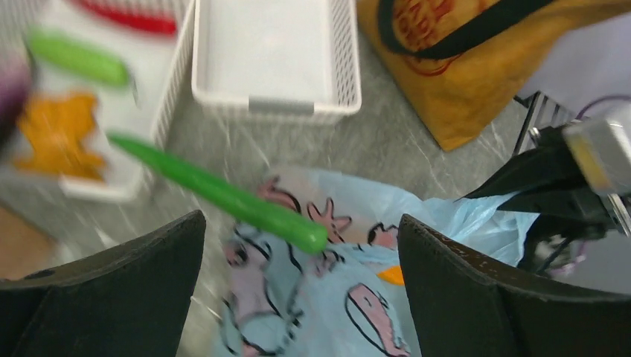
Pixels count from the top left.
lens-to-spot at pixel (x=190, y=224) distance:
0.13 metres.
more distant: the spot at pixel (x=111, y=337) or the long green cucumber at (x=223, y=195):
The long green cucumber at (x=223, y=195).
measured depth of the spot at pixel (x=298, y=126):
0.48 metres.
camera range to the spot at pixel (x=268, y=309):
0.31 metres.
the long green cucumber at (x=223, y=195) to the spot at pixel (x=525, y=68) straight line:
0.42 metres.
